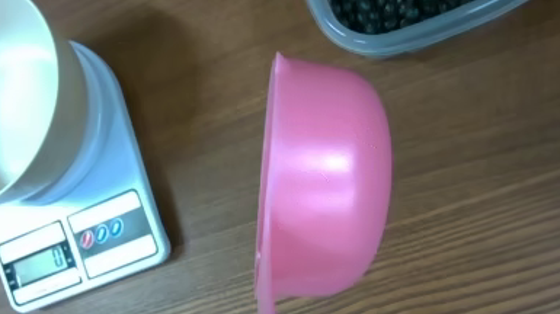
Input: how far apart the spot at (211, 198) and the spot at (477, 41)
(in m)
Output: Roughly 0.234 meters in a straight line.
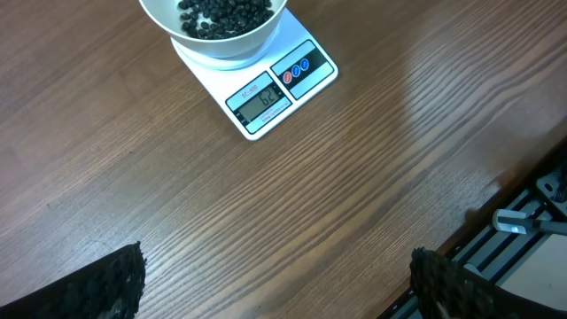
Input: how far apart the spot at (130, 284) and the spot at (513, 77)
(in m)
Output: Roughly 0.507 meters in a straight line.
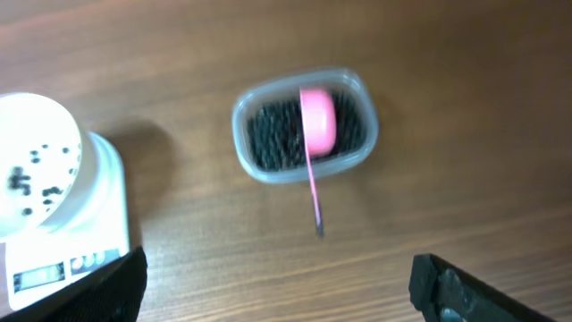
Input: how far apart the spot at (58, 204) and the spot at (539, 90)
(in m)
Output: Roughly 0.612 meters in a straight line.
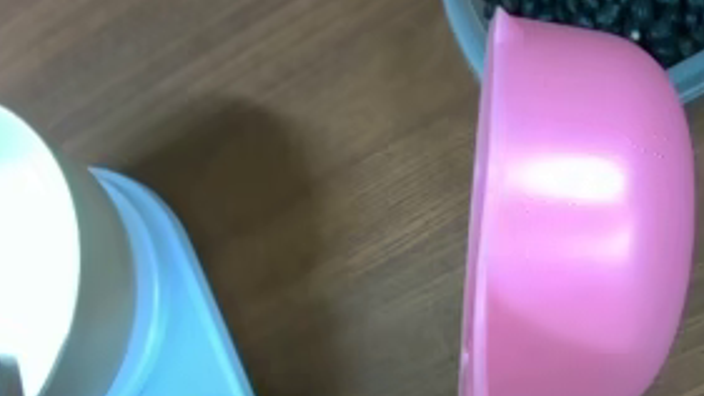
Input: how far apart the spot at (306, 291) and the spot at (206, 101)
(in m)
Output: Roughly 0.122 meters in a straight line.
